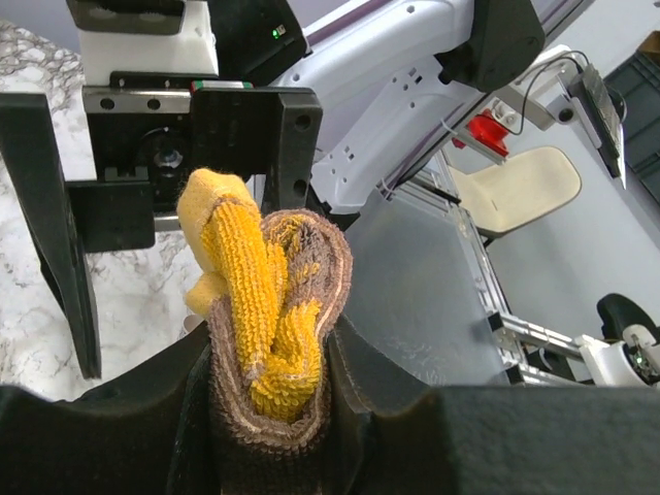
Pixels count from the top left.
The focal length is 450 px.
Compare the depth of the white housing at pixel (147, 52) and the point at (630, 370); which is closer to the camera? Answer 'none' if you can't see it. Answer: the white housing at pixel (147, 52)
